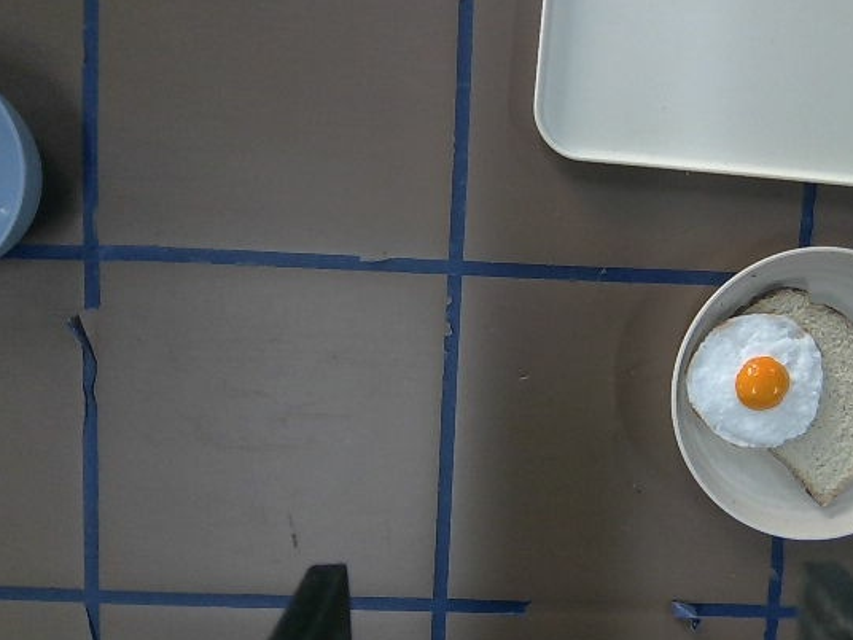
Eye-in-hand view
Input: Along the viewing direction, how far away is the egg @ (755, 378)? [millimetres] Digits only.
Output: 484
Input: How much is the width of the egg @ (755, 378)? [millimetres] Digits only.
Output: 91
